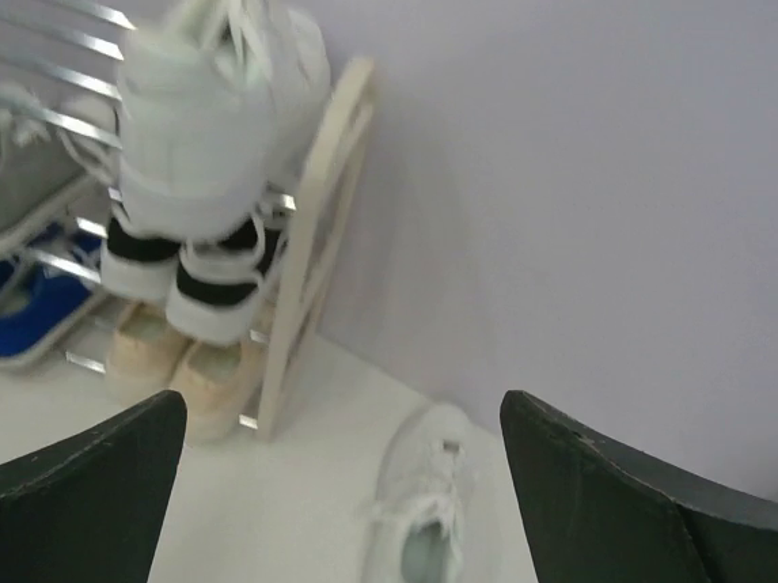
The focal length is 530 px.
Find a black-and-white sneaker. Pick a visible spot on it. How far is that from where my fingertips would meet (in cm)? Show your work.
Where the fingertips would meet: pixel (342, 403), depth ≈ 14.9 cm
Black-and-white sneaker: pixel (227, 277), depth ≈ 44.0 cm
Ahead = object depth − fingertip depth = 44.0 − 14.9 = 29.1 cm
Right of the fingertips ≈ -10.2 cm
Down from the fingertips ≈ -6.4 cm
Distance = √(ahead² + right² + down²) = √(29.1² + (-10.2)² + (-6.4)²) = 31.5 cm
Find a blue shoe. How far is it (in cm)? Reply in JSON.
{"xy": [19, 326], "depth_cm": 57.9}
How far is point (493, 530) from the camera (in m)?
0.639
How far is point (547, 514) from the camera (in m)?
0.116
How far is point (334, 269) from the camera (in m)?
0.674
